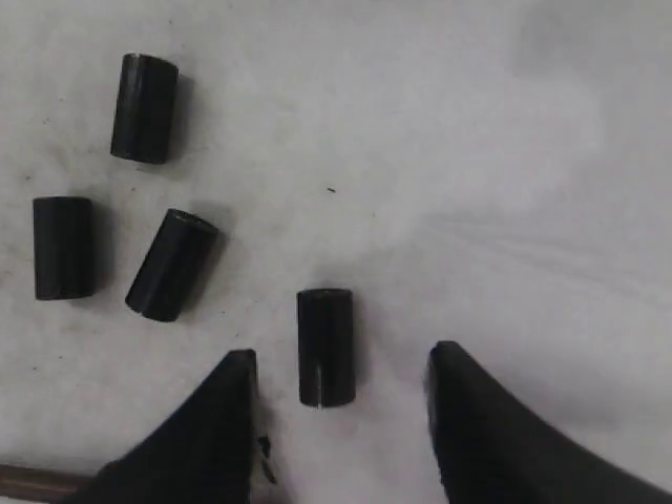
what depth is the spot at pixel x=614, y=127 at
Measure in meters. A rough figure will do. 0.16 meters
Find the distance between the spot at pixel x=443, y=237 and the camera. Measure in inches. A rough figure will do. 6 inches
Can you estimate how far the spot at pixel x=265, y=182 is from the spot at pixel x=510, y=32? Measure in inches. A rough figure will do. 4 inches
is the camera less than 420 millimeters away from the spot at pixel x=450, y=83 yes
